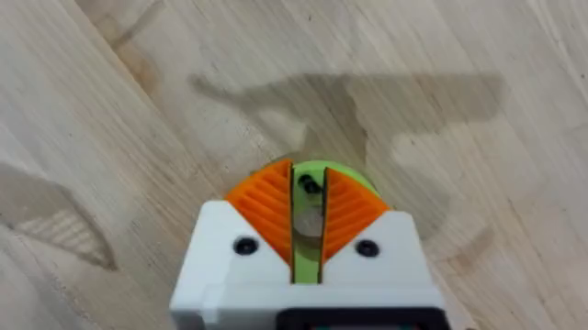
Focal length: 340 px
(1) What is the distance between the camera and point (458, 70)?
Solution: Depth: 0.220 m.
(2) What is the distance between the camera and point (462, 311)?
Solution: Depth: 0.236 m.
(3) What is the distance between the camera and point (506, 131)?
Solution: Depth: 0.223 m.
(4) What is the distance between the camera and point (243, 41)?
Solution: Depth: 0.221 m.
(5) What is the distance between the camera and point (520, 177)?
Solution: Depth: 0.226 m.
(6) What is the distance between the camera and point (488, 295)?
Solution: Depth: 0.235 m.
